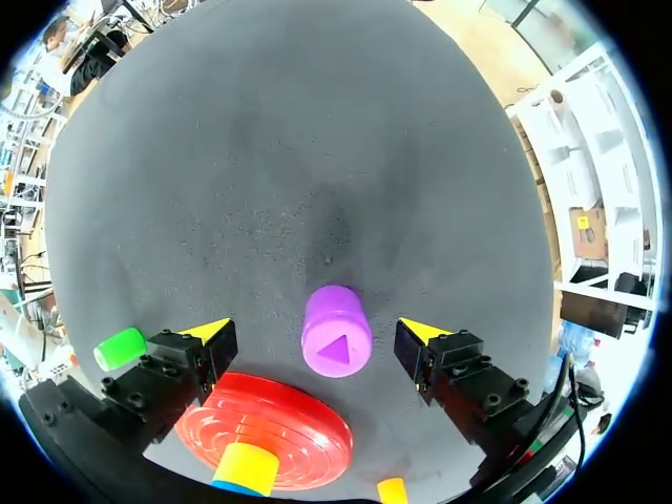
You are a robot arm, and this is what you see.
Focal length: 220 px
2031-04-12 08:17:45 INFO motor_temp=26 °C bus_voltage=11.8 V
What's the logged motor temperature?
The logged motor temperature is 26 °C.
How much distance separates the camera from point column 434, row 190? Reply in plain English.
I'd estimate 12.8 centimetres.
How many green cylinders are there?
One.
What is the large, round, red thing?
A shiny red disc-shaped object.
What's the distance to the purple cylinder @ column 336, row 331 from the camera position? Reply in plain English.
It's about 8.3 centimetres away.
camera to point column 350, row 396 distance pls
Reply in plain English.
Maybe 13.4 centimetres.
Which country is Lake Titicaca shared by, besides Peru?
Lake Titicaca is shared by Peru and Bolivia.
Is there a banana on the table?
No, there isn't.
